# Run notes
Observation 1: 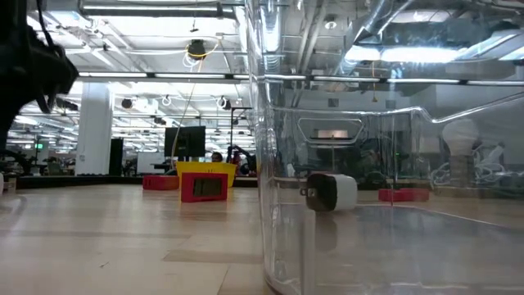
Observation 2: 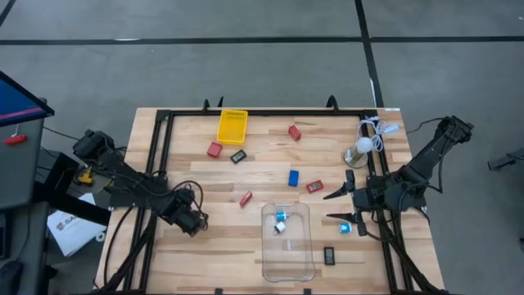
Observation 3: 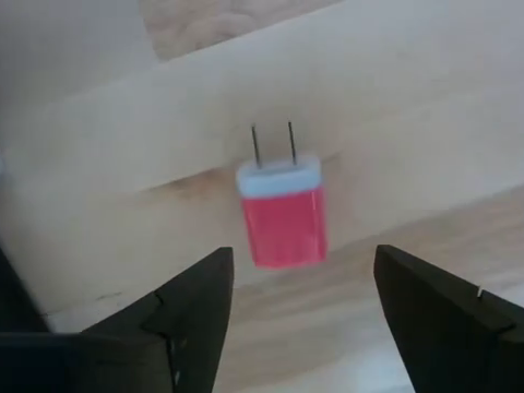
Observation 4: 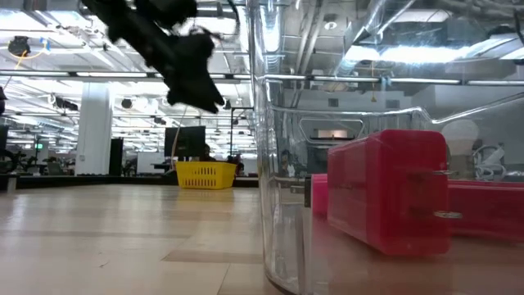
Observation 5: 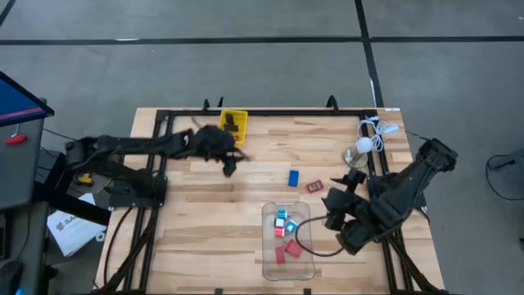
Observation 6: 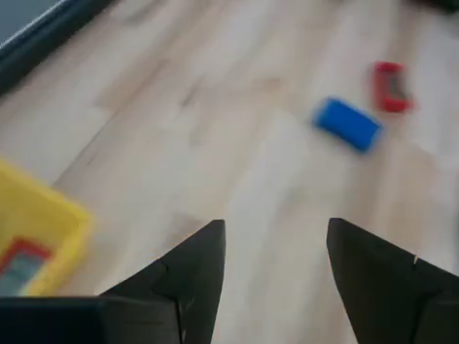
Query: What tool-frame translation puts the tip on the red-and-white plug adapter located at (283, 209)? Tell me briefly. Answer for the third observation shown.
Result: Shift 0.8 centimetres left, 1.0 centimetres up and 1.7 centimetres forward.
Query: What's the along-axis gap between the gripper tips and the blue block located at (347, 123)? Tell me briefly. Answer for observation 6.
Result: Looks like 22.1 centimetres.
